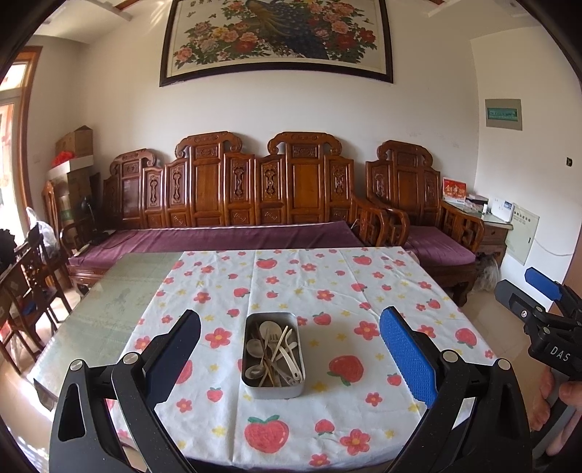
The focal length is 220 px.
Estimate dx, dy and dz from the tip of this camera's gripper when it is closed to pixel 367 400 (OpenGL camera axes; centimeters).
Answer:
(15.6, -27.4, -22.7)

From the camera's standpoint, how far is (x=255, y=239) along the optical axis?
1.317m

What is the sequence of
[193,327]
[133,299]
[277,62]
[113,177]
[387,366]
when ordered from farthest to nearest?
1. [113,177]
2. [277,62]
3. [133,299]
4. [387,366]
5. [193,327]

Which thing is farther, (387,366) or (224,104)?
(224,104)

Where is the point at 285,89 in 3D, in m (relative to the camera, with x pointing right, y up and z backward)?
(-0.038, 1.127, -1.311)

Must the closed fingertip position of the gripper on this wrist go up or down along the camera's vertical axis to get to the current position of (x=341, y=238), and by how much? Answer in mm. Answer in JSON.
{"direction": "up", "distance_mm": 89}

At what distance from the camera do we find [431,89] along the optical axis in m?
1.252

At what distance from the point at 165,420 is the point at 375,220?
125.4 cm

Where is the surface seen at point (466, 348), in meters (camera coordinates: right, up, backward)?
(0.483, -0.278, -0.426)

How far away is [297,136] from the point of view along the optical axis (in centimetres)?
142.5

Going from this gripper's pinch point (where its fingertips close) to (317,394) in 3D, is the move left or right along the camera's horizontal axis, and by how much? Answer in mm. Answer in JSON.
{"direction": "right", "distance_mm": 54}

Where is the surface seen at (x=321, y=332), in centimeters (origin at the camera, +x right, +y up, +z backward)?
(7.9, -21.7, -54.2)

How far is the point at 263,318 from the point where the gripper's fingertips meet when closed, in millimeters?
433

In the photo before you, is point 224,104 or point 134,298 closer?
point 134,298

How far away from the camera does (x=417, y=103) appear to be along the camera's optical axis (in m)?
1.323

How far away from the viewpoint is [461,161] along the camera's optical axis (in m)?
1.493

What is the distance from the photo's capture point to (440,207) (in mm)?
1528

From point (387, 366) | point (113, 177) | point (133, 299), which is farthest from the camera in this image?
point (113, 177)

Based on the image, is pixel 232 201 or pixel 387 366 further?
pixel 232 201

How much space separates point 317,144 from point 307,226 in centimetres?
58.7

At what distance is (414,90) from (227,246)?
1.868 metres

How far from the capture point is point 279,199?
1532 mm

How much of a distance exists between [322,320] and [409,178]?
1.462 m

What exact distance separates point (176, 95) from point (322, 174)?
129.0 cm

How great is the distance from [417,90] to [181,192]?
80.75 inches

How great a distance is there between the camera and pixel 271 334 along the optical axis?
0.508 metres

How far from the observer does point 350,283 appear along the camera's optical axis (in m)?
0.740
